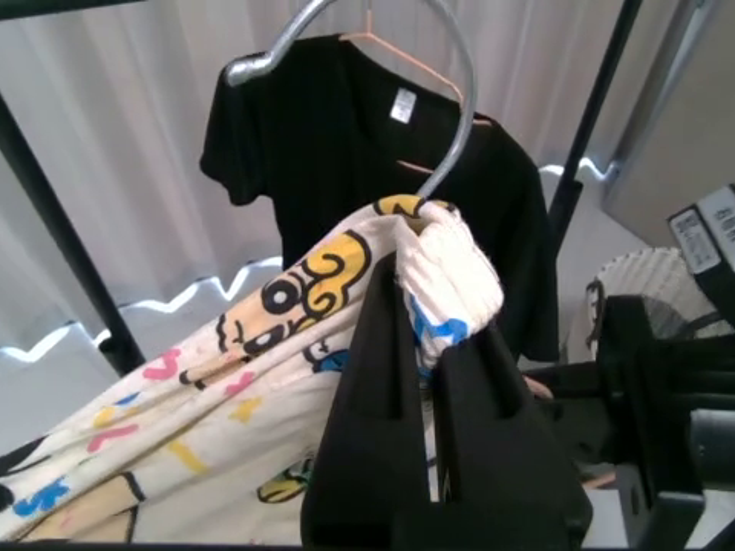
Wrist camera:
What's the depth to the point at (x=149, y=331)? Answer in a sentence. The distance from the camera to the point at (x=149, y=331) is 146.3 cm.
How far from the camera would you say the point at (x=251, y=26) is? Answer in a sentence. From the viewpoint of this photo, the point at (x=251, y=26) is 108.6 cm away.
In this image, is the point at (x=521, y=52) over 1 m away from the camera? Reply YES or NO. YES
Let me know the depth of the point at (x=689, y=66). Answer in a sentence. The point at (x=689, y=66) is at a depth of 140.7 cm.
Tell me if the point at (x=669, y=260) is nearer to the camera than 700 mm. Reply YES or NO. NO
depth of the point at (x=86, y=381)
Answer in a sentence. The camera sees the point at (x=86, y=381) at a depth of 135.0 cm.
